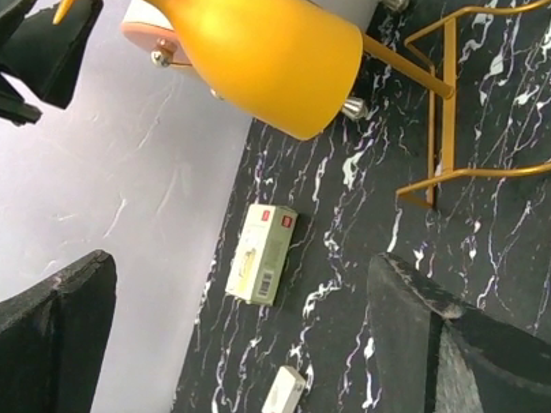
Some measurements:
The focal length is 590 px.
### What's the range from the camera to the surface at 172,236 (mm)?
about 840 mm

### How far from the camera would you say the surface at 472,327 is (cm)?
about 9.4 cm

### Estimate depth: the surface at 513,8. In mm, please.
about 502 mm

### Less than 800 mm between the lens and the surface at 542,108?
yes

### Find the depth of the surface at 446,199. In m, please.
about 0.513 m

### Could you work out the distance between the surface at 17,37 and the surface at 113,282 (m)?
about 0.286 m

